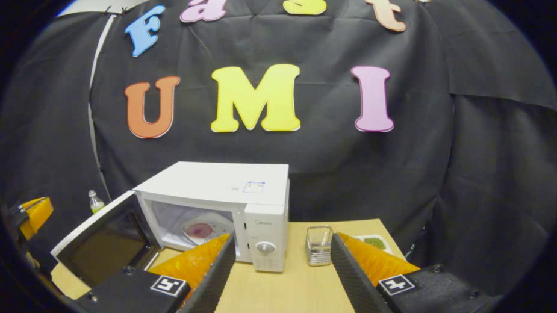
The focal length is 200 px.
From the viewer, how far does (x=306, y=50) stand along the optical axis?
65.8cm

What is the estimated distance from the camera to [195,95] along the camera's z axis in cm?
70.5

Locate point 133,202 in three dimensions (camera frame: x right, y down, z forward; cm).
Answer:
(-37.5, 13.1, 38.2)

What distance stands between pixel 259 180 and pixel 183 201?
21.2 cm

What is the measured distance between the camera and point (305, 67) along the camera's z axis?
0.677 meters

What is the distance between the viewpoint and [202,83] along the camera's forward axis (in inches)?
27.85

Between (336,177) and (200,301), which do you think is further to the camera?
(336,177)

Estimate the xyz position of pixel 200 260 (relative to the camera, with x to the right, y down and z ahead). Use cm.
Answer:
(-4.8, 7.3, 9.6)

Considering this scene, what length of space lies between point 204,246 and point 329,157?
67.4 centimetres

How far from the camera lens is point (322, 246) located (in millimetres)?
505

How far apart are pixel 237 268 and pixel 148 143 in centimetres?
70.8

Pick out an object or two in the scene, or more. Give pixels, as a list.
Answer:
- small clear cup (318, 245)

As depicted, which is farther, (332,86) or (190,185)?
(332,86)

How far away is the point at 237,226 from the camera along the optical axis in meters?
0.417

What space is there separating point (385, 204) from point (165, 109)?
1.087 m

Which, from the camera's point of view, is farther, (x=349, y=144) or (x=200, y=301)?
(x=349, y=144)

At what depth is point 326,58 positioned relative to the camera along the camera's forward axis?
2.154ft

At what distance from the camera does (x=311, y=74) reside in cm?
68.2
